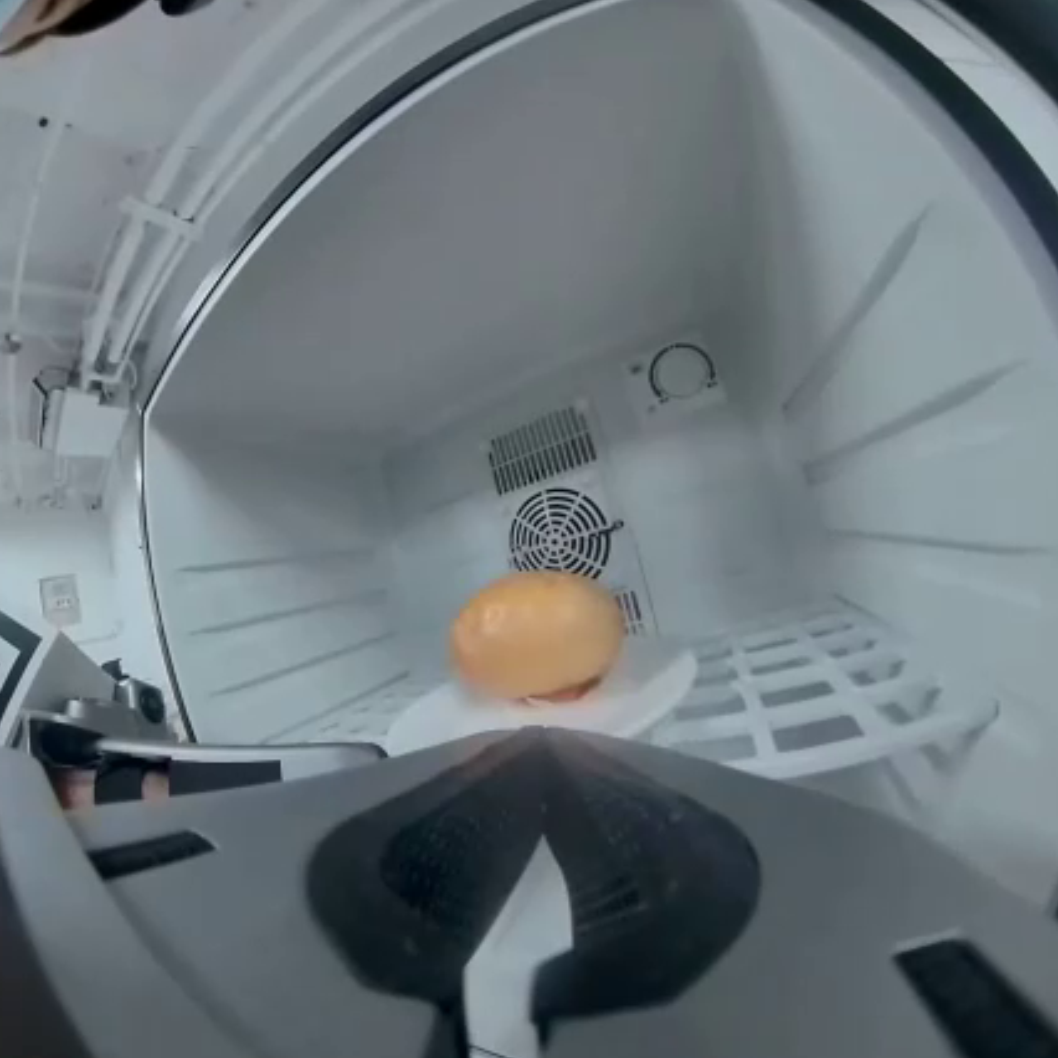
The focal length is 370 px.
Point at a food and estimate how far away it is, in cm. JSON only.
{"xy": [540, 634], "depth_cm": 16.8}
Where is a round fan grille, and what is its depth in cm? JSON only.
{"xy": [555, 532], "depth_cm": 28.6}
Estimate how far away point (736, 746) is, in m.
0.10
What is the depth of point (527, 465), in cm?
29.5
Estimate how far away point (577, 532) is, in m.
0.28
